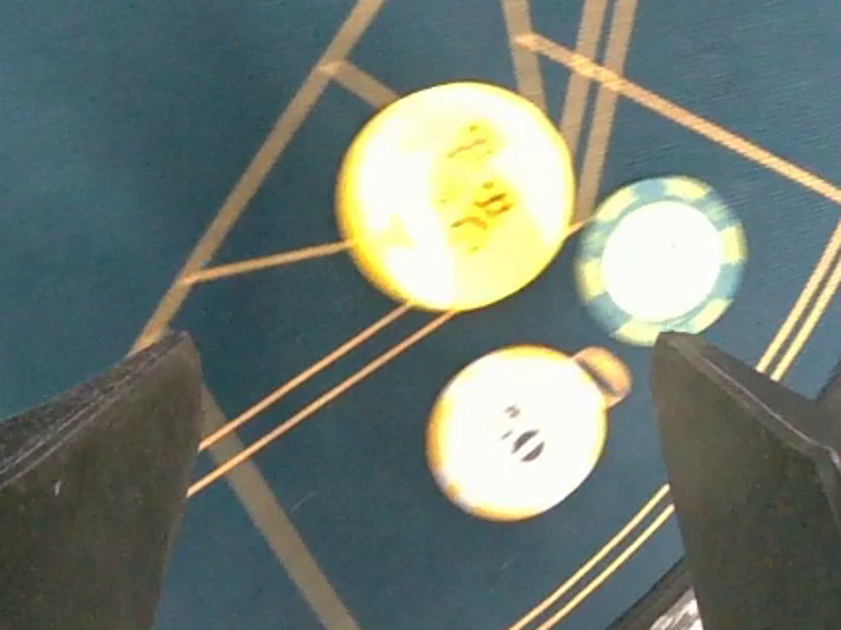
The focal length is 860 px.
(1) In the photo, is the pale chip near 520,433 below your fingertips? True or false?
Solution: True.
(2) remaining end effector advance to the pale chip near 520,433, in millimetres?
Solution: Around 13 millimetres to go.
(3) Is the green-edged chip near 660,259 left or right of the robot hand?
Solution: I'm going with right.
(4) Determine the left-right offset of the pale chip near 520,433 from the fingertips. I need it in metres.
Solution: 0.02 metres right or so.
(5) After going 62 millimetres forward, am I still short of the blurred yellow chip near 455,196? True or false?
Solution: false
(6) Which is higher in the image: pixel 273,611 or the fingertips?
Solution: In the image, the fingertips appear higher than pixel 273,611.
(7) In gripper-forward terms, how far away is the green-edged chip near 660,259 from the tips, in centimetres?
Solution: 5 centimetres.
